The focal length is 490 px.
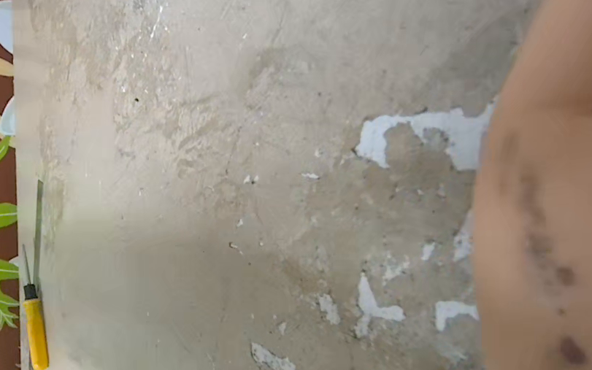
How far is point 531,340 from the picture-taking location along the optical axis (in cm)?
11.1

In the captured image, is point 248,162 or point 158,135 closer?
point 248,162

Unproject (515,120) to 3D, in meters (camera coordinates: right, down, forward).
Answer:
(0.046, -0.012, 0.123)

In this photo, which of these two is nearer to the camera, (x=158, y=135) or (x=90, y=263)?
(x=158, y=135)

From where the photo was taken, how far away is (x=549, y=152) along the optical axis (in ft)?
0.383

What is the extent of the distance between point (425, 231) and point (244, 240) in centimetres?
9.5

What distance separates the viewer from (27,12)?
535mm

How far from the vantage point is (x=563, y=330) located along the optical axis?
10.7 cm

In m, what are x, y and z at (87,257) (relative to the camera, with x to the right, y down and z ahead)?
(-0.179, 0.057, 0.394)

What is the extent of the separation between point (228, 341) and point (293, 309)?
0.053m

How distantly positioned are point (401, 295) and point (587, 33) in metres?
0.090

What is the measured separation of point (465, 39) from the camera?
0.174 meters

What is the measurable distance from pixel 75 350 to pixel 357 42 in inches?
14.28

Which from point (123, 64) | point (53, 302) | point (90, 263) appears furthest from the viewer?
point (53, 302)

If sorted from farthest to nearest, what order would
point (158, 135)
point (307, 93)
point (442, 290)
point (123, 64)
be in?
point (123, 64)
point (158, 135)
point (307, 93)
point (442, 290)

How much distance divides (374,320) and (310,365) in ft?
0.128

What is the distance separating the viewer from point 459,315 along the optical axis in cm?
16.7

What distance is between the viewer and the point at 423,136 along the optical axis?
7.14 inches

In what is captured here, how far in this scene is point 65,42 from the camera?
442 millimetres

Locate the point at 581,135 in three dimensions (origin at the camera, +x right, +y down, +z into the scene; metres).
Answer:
(0.055, -0.008, 0.116)

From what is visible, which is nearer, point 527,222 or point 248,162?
point 527,222

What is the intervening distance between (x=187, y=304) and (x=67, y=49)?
28.0 cm

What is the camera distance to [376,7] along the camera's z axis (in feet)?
0.650
